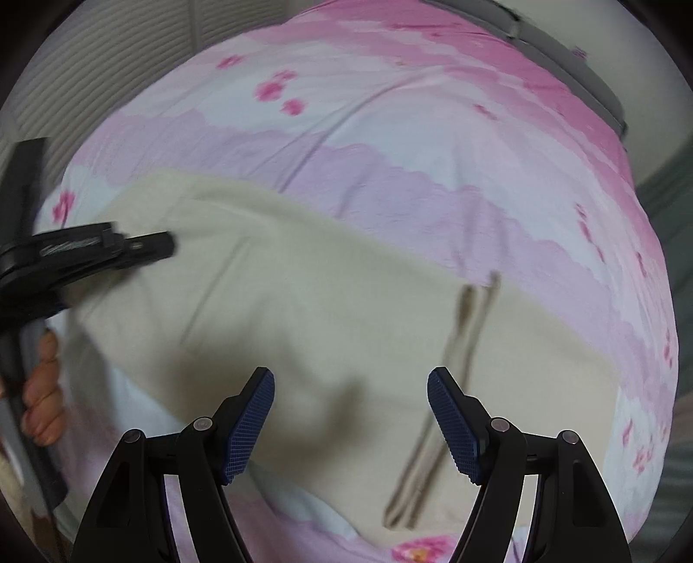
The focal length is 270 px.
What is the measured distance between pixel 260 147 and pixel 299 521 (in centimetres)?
40.4

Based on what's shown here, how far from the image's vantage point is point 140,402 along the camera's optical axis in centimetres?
17.7

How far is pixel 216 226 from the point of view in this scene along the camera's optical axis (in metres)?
0.221

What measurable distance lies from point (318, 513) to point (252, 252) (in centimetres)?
24.2

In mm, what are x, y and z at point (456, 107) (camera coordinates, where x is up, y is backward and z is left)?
(313, -330, -175)

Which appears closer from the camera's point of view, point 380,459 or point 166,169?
point 380,459

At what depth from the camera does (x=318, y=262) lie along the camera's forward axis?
0.235 m

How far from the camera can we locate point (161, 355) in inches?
7.36

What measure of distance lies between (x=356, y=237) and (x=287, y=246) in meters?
0.066

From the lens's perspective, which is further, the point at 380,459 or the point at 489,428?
the point at 380,459

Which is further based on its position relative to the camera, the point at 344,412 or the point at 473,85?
the point at 473,85

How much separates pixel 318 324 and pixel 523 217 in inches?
11.76

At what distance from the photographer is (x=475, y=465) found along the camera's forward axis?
6.1 cm

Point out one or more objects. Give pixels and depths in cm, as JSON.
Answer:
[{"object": "cream pants", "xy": [329, 312], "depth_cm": 22.4}]

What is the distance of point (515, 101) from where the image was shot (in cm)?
45.5

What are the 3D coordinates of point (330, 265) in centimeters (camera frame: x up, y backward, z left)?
(2.9, -23.7, 1.7)

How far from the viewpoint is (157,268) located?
0.658 ft

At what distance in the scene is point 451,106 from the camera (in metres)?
0.329
